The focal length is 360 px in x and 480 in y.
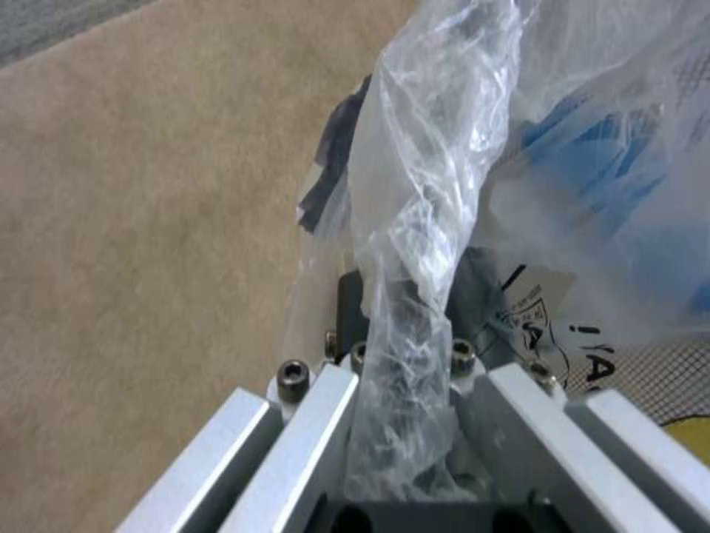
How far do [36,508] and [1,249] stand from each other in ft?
0.744

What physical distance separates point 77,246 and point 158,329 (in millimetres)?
129

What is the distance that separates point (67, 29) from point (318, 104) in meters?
0.436

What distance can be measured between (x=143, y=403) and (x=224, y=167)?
0.311m

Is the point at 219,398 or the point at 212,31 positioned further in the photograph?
the point at 212,31

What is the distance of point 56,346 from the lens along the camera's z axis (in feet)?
1.363

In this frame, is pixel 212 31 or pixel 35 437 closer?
pixel 35 437

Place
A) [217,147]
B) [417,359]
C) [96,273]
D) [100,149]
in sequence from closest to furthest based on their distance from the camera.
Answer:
1. [417,359]
2. [96,273]
3. [100,149]
4. [217,147]

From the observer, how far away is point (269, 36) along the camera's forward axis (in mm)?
778

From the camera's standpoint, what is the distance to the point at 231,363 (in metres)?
0.515

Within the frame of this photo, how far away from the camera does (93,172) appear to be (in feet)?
1.639

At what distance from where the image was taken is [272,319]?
1.870 ft

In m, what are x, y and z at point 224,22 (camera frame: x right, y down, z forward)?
(-0.264, -0.375, 0.721)

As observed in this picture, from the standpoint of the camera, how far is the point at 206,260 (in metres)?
0.545

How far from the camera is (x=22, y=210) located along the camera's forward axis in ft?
1.450

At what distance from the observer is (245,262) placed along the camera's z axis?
0.577 metres

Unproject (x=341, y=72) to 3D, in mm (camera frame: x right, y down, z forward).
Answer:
(-33, -357, 866)

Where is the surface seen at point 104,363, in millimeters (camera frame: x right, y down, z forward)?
(-306, 85, 435)

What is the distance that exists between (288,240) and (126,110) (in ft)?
0.957

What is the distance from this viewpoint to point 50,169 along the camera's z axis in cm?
47.3

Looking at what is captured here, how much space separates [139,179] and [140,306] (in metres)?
0.151

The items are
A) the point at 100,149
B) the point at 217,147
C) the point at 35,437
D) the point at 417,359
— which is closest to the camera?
the point at 417,359

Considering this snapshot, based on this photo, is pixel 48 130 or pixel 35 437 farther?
pixel 48 130
